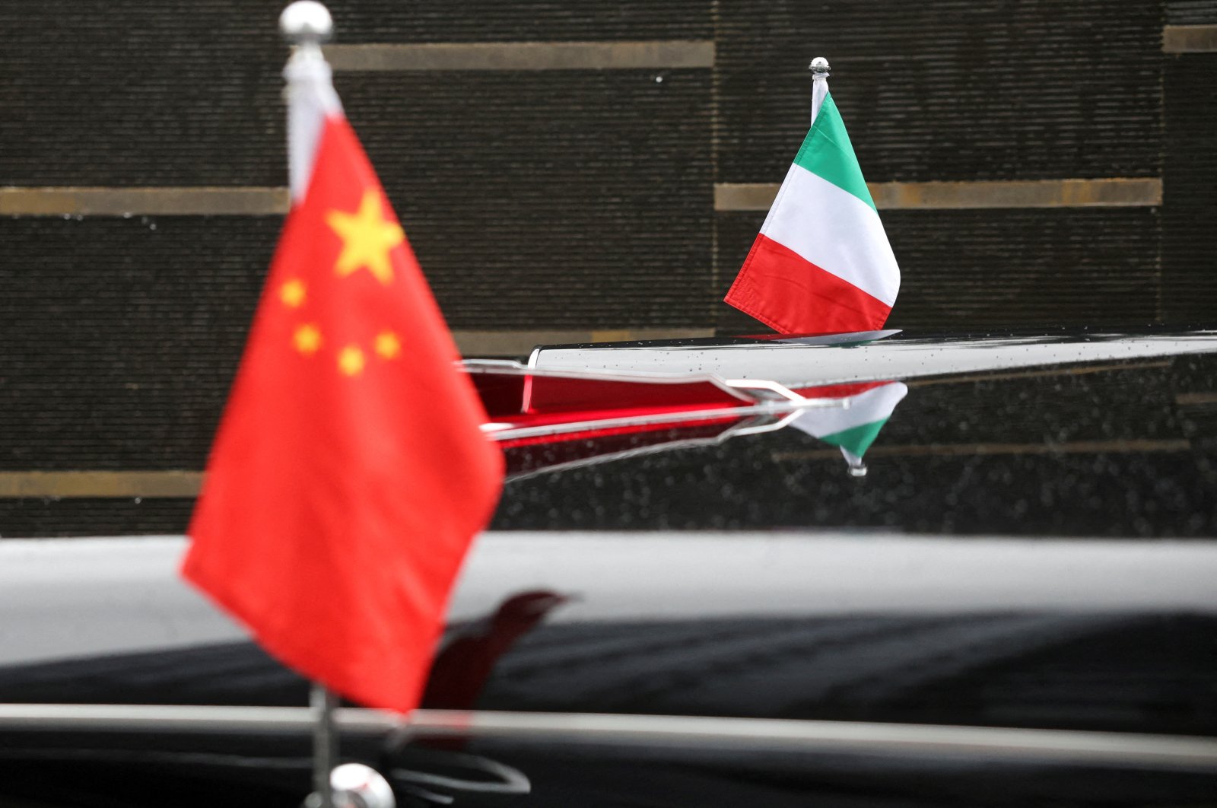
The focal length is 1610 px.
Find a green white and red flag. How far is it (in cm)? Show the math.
Pixel: (821, 241)
Edge pixels: (813, 331), (825, 75)
Size in the image = √((825 − 813)² + (331 − 75)²) = 256 px
Real size ≈ 32.0 cm
Distance = focal length × real size ÷ size in the image = 1610 × 32.0 ÷ 256 = 201.2 cm
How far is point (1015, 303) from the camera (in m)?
2.84
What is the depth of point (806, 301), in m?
2.01
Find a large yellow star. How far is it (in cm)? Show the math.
Pixel: (365, 239)
Edge pixels: (364, 191), (381, 282)
Size in the image = √((381 − 364)² + (282 − 191)²) = 93 px
Real size ≈ 5.5 cm
Distance = focal length × real size ÷ size in the image = 1610 × 5.5 ÷ 93 = 95.2 cm
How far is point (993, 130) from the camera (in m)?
2.80
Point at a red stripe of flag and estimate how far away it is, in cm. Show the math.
Pixel: (801, 294)
Edge pixels: (739, 274), (885, 322)
Size in the image = √((885 − 739)² + (322 − 274)²) = 154 px
Real size ≈ 19.1 cm
Distance = focal length × real size ÷ size in the image = 1610 × 19.1 ÷ 154 = 199.7 cm
